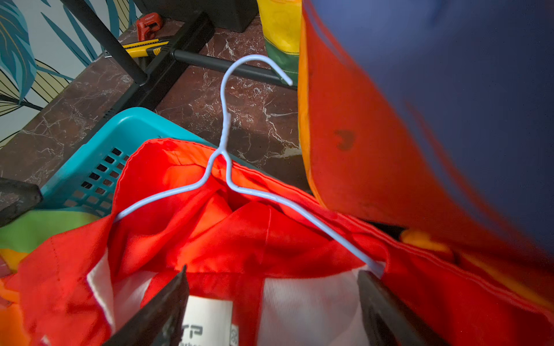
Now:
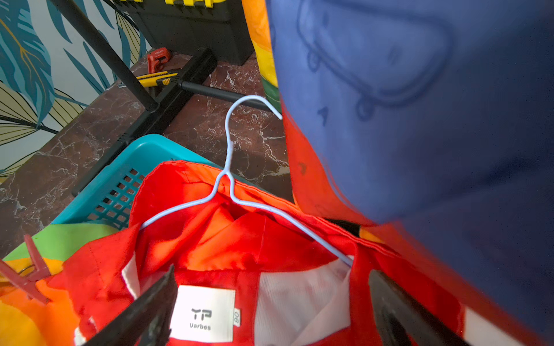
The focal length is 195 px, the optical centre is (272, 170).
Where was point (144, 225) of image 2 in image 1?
[121, 216]
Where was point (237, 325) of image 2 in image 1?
[235, 345]
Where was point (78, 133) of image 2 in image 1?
[63, 110]
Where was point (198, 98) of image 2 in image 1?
[194, 70]
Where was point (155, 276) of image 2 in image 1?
[137, 278]
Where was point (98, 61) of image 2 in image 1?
[83, 29]
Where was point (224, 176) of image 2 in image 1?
[219, 156]
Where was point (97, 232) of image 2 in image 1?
[75, 222]
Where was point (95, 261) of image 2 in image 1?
[56, 262]
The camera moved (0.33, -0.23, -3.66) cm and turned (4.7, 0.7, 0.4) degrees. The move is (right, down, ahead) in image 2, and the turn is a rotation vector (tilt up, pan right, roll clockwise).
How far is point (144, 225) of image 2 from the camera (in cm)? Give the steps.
In image 1: (121, 216)
Lens distortion: small
Corrected for the turn = (121, 216) rotated by (-4.7, -0.7, -0.4) degrees = (114, 235)
Shift in x = 114 − 144 = -30 px
Pixels from centre = 114 − 272 = -158 px
Depth = (focal length × move right − pixels from centre × move ahead) ÷ shift = (195 × 0.33 − (-158) × (-3.66)) ÷ (-30) = (64.35 − 578.28) ÷ (-30) = -513.93 ÷ (-30) = 17.1 cm
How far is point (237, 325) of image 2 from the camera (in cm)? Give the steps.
In image 1: (235, 345)
Lens distortion: small, but non-square pixels can throw off triangulation
Depth ≈ 13.4 cm
